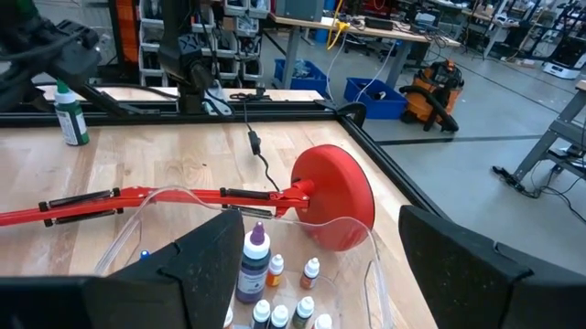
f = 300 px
If I'm looking through this camera, how far away is point (444, 170) in cm? Tell me briefly. -> The depth is 247 cm.
Find the depth of point (422, 201). Give it in cm. Tell me briefly. -> Maybe 54 cm.
How far into the scene is point (522, 90), counting from the camera in cm? Tell me briefly. -> 481 cm, roughly.
What depth would a depth sensor at the camera report for point (63, 266) in cm? Tell me briefly. -> Looks like 35 cm.
What distance is there between point (444, 170) and point (522, 90) in cm? Tell me briefly. -> My estimate is 366 cm.
Given point (455, 188) and point (350, 93), return the one closer to the camera. Tell me briefly. -> I'd say point (455, 188).
